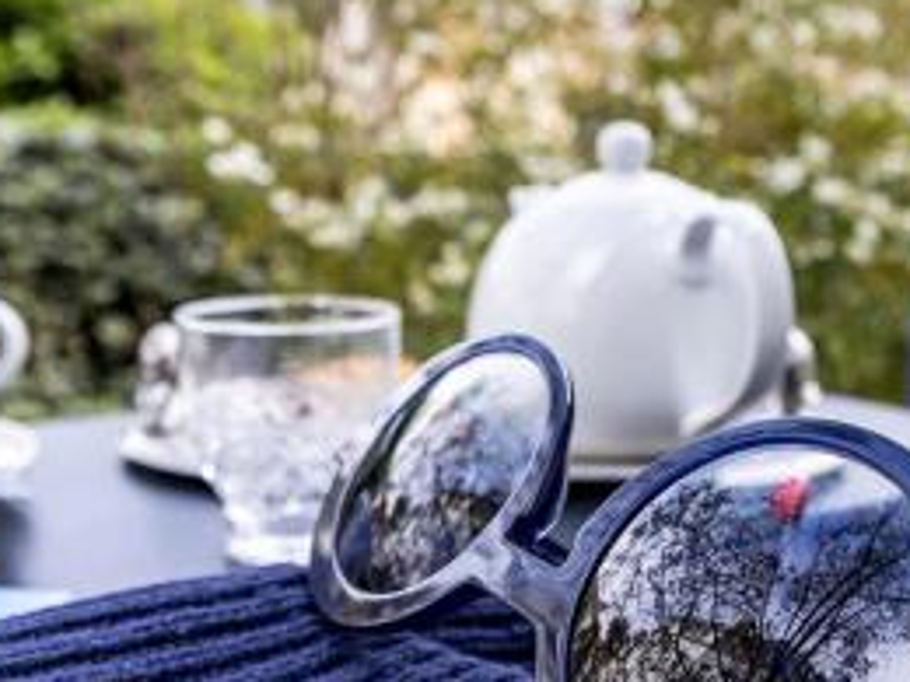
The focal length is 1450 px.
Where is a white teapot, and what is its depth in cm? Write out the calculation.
Position in the image: (642, 299)
Endpoints: (512, 194), (764, 396)
Apparent size = sqrt((764 - 512)^2 + (396 - 194)^2) = 323 px
True size: about 10.4 cm
Distance from the camera = focal length * true size / apparent size = 1450 * 10.4 / 323 = 46.7 cm
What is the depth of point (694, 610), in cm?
23.6
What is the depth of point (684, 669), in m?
0.232
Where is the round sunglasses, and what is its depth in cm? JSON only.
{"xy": [712, 638], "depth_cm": 23.2}
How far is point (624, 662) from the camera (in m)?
0.237
